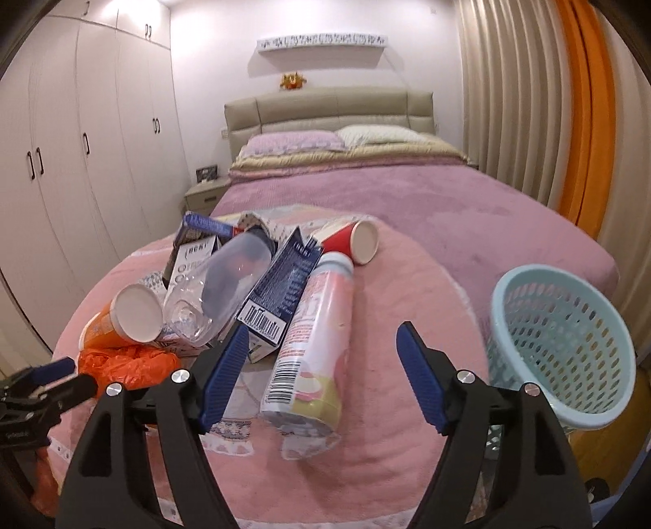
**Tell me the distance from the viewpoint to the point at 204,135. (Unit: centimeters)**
Somewhere near 193.3 centimeters.

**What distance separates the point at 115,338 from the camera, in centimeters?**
Roughly 15.1 centimeters from the viewpoint.

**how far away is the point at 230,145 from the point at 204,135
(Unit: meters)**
They're about 0.367 meters apart.

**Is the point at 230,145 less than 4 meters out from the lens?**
Yes.

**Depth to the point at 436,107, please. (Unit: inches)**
79.2 inches or so.

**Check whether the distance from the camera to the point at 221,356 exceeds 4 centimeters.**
Yes.

